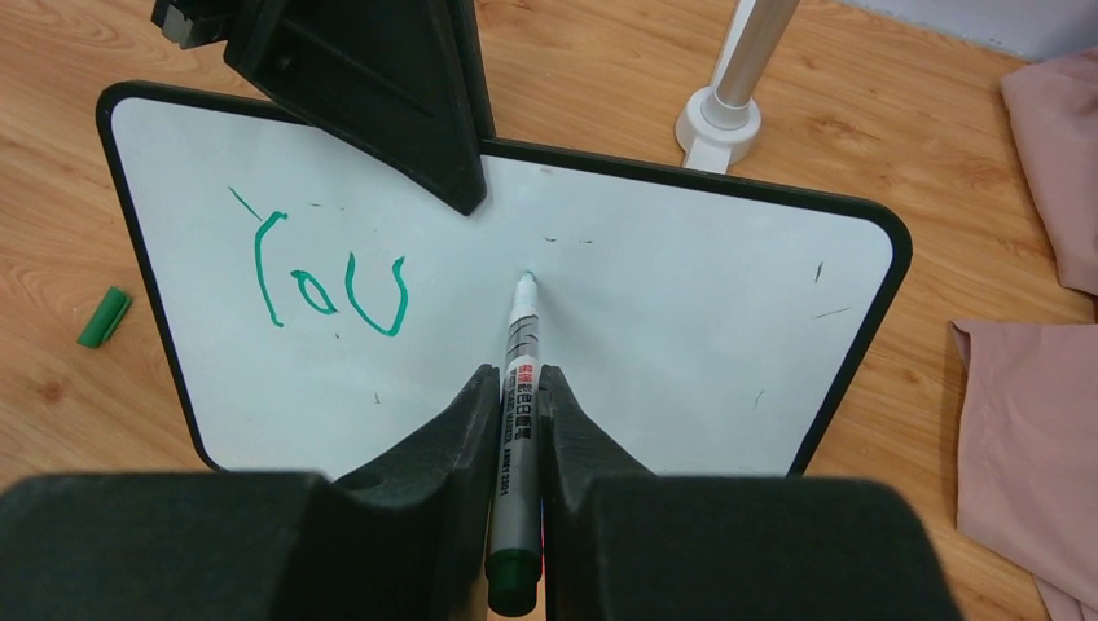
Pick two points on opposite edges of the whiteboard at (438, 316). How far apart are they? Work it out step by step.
Actual size ≈ 29.2 cm
Edges: (143, 269), (848, 382)
Size in pixels = √((848 - 143)² + (382 - 269)²) = 714 px
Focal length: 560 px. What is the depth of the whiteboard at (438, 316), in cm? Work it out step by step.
Distance from the camera = focal length · actual size / size in pixels = 560 · 29.2 / 714 = 22.9 cm
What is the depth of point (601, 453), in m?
0.088
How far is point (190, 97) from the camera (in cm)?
19.5
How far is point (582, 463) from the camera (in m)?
0.083
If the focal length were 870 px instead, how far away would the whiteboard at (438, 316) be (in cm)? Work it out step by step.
Distance from the camera = focal length · actual size / size in pixels = 870 · 29.2 / 714 = 35.6 cm
